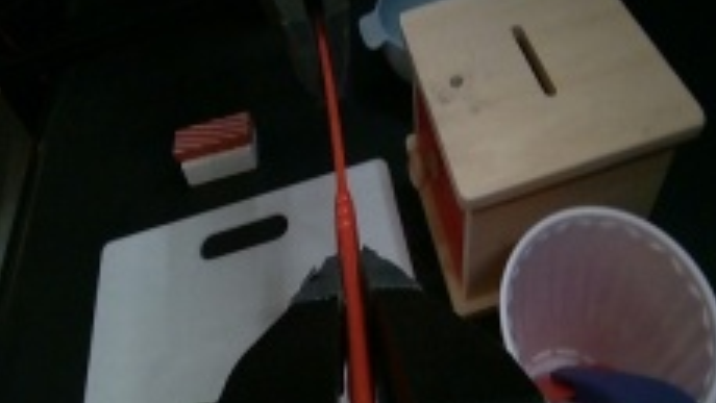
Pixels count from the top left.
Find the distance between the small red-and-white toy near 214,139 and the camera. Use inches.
Roughly 18.3 inches from the viewpoint.
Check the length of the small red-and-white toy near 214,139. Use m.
0.077 metres, roughly.
